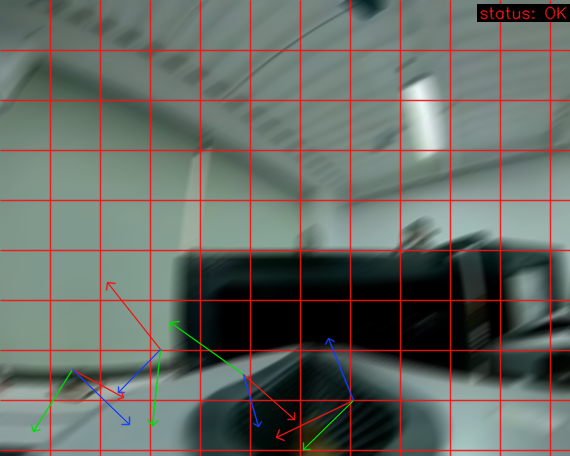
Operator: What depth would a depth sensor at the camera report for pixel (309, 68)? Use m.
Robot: 1.66 meters
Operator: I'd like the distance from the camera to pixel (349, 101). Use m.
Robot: 1.98 meters
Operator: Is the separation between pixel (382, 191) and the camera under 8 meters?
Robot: yep
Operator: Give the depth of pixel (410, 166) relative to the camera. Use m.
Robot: 2.92 meters
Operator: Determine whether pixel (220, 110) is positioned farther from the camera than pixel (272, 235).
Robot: nope
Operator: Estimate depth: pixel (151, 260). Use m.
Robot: 1.44 meters
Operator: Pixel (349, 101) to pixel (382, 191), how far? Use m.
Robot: 1.73 meters
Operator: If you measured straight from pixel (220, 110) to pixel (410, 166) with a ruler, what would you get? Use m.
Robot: 2.78 meters
